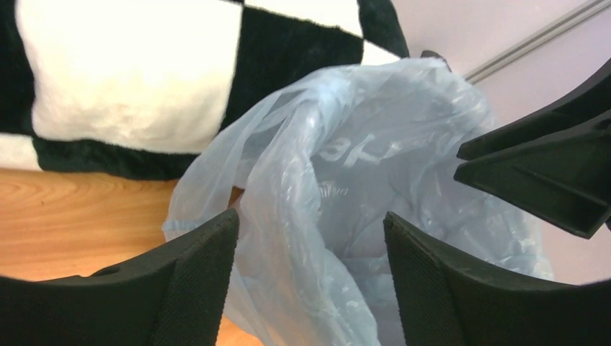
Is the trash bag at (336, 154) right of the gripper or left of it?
right

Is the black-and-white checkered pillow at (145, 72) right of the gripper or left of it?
left

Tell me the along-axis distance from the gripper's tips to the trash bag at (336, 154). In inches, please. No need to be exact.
6 in

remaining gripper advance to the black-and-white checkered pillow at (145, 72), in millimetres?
133 mm

